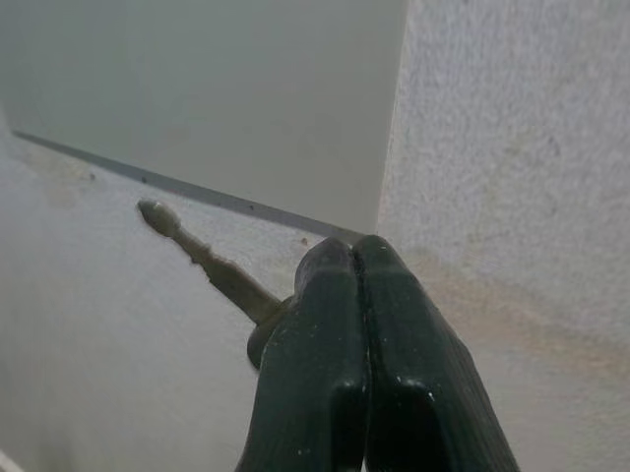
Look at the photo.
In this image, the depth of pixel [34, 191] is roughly 27.5 cm.
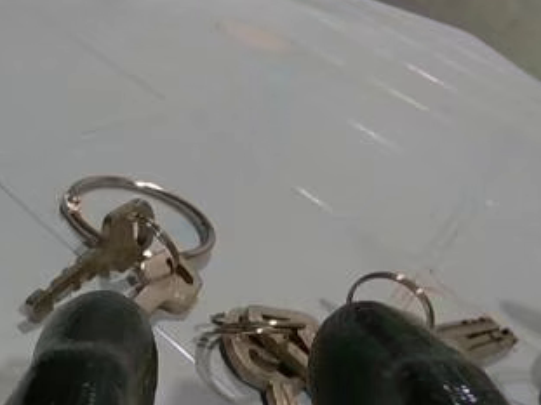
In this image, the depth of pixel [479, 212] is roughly 31.7 cm.
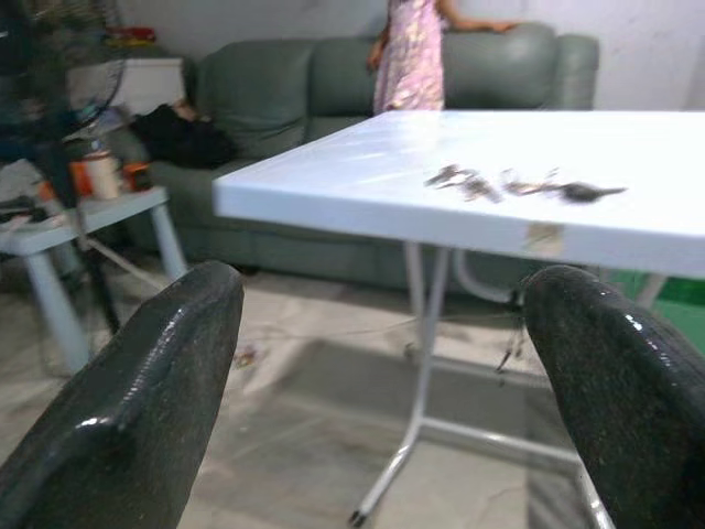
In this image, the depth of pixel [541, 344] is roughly 9.5 cm.
